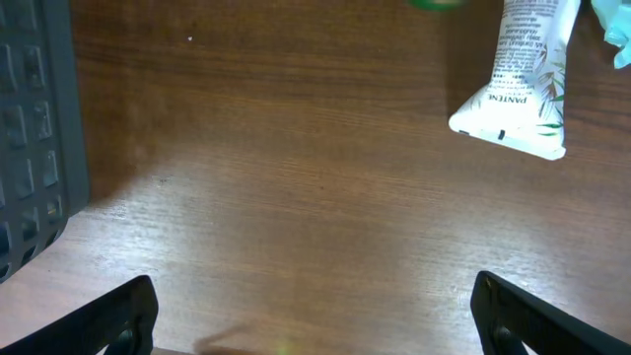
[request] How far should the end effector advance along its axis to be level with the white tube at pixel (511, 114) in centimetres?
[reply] 13.1
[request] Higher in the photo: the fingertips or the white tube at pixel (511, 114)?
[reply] the white tube at pixel (511, 114)
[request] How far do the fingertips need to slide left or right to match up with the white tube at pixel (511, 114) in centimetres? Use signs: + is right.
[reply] 12.6
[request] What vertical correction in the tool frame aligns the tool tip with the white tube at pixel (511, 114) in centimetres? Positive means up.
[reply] 1.9
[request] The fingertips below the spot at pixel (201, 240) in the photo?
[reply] yes
